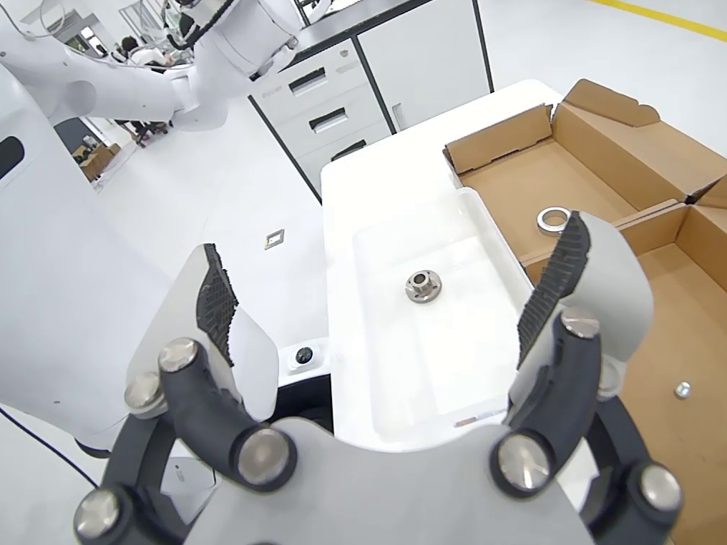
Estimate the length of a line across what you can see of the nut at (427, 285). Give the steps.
True size: about 5.3 cm
Edge pixels: (406, 292), (440, 281)
Size in the image = sqrt((440 - 406)^2 + (292 - 281)^2) = 36 px
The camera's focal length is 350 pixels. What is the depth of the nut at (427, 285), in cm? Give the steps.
Distance = focal length * true size / size in the image = 350 * 5.3 / 36 = 51.5 cm
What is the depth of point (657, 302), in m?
0.392
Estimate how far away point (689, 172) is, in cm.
44.3
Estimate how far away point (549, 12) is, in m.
2.829
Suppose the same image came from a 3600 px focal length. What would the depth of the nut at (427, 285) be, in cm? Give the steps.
Distance = focal length * true size / size in the image = 3600 * 5.3 / 36 = 530.0 cm
